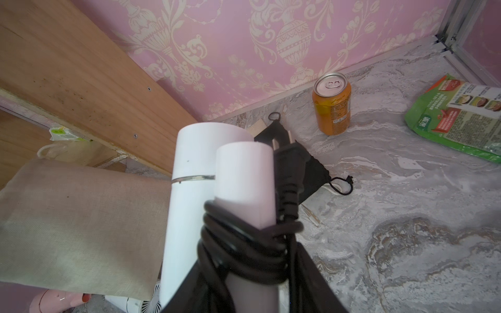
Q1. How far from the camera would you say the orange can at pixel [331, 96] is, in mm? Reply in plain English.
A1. The range from the camera to the orange can at pixel [331, 96] is 298 millimeters.

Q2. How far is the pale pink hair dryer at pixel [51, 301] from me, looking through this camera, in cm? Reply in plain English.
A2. The estimated depth of the pale pink hair dryer at pixel [51, 301] from the camera is 45.3 centimeters.

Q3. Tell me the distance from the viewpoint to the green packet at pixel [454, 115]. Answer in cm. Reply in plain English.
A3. The camera sees the green packet at pixel [454, 115] at a depth of 29.3 centimeters.

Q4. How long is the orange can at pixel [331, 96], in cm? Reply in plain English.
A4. Based on the photo, the length of the orange can at pixel [331, 96] is estimated at 11.4 centimeters.

